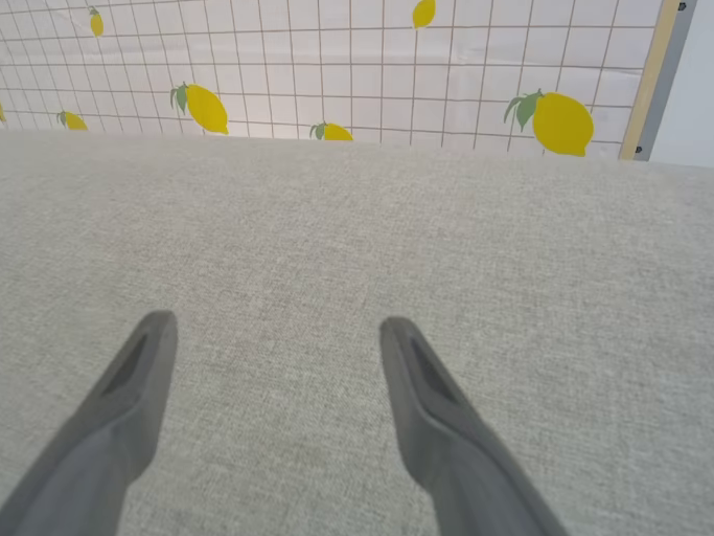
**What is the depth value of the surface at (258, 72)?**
87.2 centimeters, roughly.

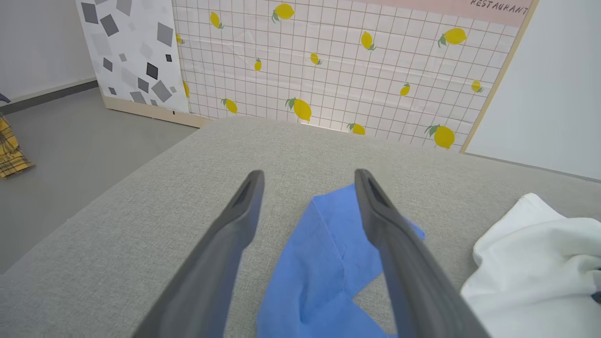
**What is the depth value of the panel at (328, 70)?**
88.8 centimeters, roughly.

